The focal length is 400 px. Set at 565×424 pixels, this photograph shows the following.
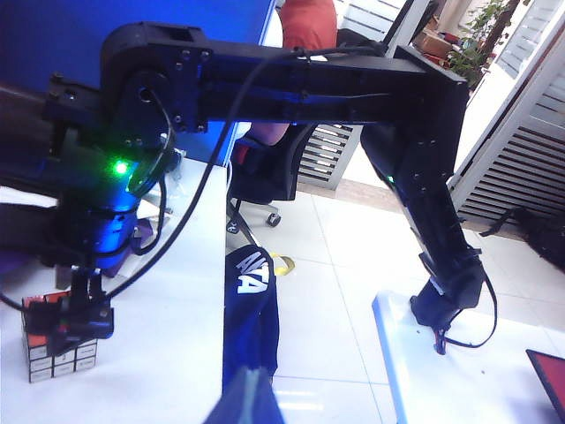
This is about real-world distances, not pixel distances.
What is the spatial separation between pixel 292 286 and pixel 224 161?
3.346ft

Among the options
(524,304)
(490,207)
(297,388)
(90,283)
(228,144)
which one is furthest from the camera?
(490,207)

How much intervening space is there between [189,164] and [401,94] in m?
0.534

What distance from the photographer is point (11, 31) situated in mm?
626

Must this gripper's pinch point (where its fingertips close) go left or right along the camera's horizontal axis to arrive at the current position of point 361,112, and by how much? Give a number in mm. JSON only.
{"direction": "right", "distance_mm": 68}

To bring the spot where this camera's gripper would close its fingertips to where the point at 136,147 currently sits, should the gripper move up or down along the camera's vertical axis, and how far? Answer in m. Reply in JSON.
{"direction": "up", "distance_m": 0.084}

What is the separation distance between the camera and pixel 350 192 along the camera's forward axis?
2649 mm

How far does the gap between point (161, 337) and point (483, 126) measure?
2737 mm

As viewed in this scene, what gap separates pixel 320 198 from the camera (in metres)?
2.442

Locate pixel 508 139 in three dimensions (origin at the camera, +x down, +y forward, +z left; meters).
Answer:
(-0.478, 2.606, -1.414)

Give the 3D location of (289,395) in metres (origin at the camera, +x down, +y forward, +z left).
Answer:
(0.595, 1.314, 0.003)

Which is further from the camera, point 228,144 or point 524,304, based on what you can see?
point 524,304

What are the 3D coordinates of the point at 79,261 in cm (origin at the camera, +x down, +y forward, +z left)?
(3.8, 32.2, 16.8)

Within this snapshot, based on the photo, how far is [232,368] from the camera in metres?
0.997

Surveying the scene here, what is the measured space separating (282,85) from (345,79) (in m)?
0.052

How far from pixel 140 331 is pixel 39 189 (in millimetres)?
231

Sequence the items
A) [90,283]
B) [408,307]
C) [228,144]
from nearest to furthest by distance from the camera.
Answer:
1. [90,283]
2. [408,307]
3. [228,144]

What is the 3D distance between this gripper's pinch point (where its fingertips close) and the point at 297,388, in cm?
136.1

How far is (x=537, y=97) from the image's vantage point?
2.478m

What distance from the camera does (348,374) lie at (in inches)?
57.15

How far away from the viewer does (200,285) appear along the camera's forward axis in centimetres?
55.1

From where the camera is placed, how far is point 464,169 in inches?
109.52

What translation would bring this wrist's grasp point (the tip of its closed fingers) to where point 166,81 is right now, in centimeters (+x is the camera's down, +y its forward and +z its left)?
(-12.1, 15.9, 6.9)

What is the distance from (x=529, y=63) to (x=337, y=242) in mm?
1639

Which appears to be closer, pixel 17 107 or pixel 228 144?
pixel 17 107

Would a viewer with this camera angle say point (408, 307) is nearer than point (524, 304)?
Yes

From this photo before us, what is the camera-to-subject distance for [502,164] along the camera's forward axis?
8.910 ft
